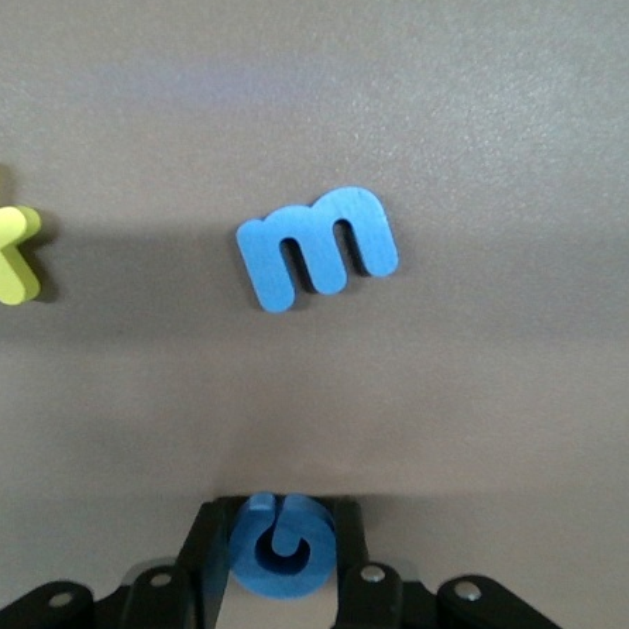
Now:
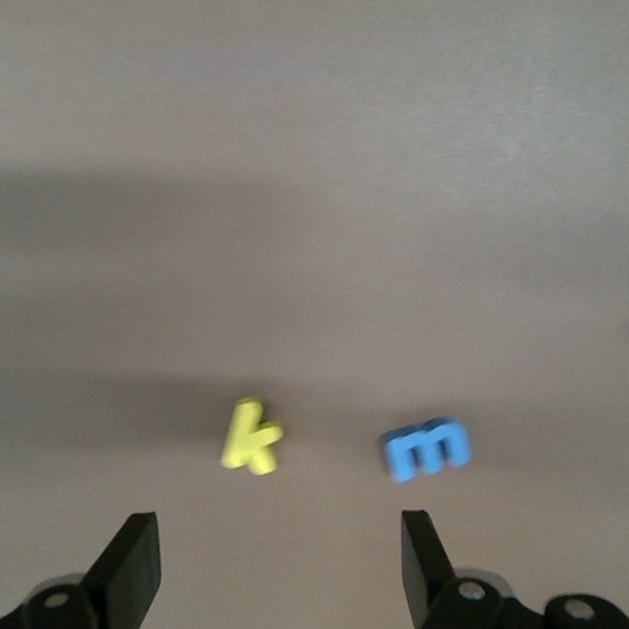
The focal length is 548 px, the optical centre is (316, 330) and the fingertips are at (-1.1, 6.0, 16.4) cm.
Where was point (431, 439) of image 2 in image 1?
[319, 220]
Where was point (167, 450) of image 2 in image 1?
out of view
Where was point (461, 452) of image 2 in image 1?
[380, 245]
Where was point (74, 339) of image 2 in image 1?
out of view
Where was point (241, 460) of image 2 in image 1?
out of view
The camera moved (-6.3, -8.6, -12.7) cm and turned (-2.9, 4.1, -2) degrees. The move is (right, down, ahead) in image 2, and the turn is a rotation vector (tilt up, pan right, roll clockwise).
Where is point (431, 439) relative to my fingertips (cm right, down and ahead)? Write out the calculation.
In image 1: (319, 220)
Lens distortion: small
With the camera's turn undone = (319, 220) rotated by (2.9, -4.1, 2) degrees = (284, 190)
Disparity in y = 190 - 439 = -249 px
Pixels from centre = 190 - 330 = -140 px
Depth = (focal length · move down - pixels from centre · move ahead) / disparity = (548 · (-8.6) - (-140) · (-12.7)) / (-249) = (-4712.8 - 1778) / (-249) = -6490.8 / (-249) = 26.1 cm
Right of the camera = (x - centre x) · depth / focal length = (431 - 316) · 26.1 / 548 = 5.5 cm
Down from the camera = (y - centre y) · depth / focal length = (439 - 330) · 26.1 / 548 = 5.2 cm
Offset = (right, down, depth) - fingertips = (5.5, 5.2, 26.1) - (-1.1, 6.0, 16.4) = (6.6, -0.8, 9.7) cm
Would closing now pinch that exact spot? no
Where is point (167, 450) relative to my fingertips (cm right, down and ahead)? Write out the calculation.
In image 1: out of view, so can't triangulate
Depth ≈ 26.2 cm
Right of the camera = (x - centre x) · depth / focal length = (167 - 316) · 26.2 / 548 = -7.1 cm
Down from the camera = (y - centre y) · depth / focal length = (450 - 330) · 26.2 / 548 = 5.7 cm
Offset = (right, down, depth) - fingertips = (-7.1, 5.7, 26.2) - (-1.1, 6.0, 16.4) = (-6.0, -0.3, 9.8) cm
Would closing now pinch that exact spot? no
